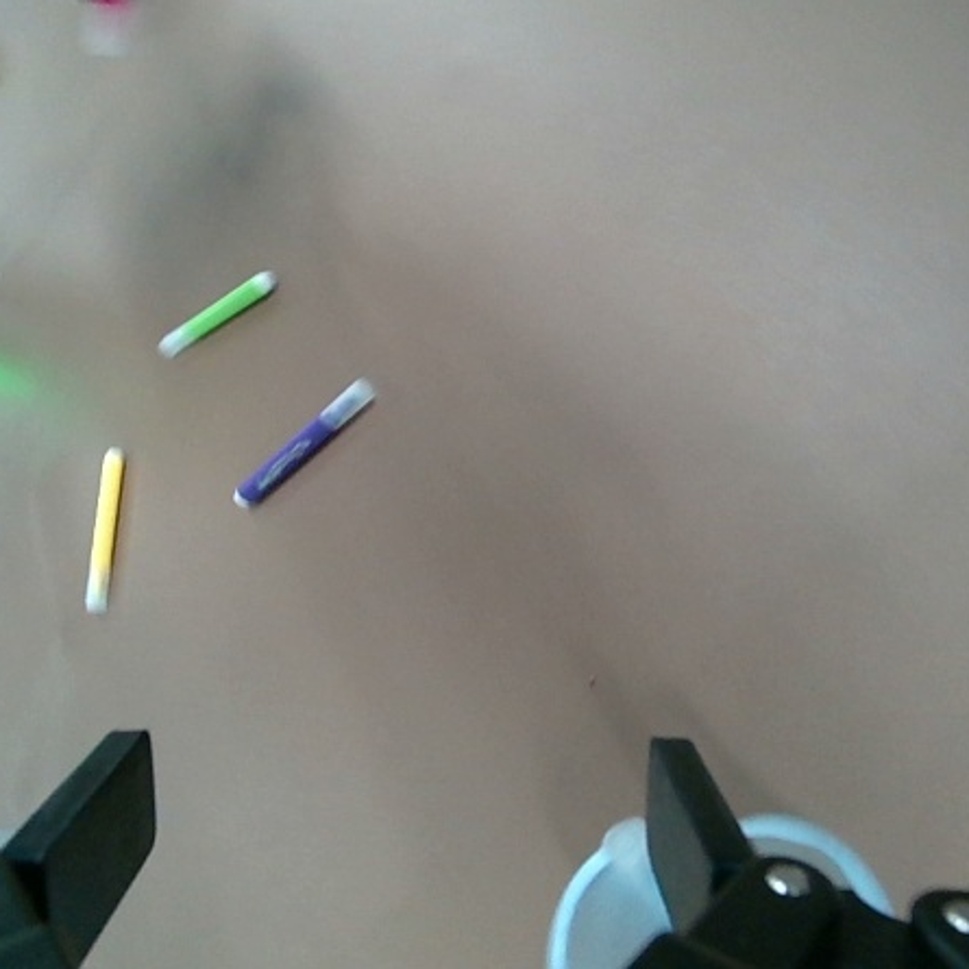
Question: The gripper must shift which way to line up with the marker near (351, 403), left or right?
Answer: left

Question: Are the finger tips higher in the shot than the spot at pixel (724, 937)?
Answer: yes

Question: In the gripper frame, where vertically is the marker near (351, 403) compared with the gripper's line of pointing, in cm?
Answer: 4.5 up

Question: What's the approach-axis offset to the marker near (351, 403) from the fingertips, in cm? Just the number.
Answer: 38.2

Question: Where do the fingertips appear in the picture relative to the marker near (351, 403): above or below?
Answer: below

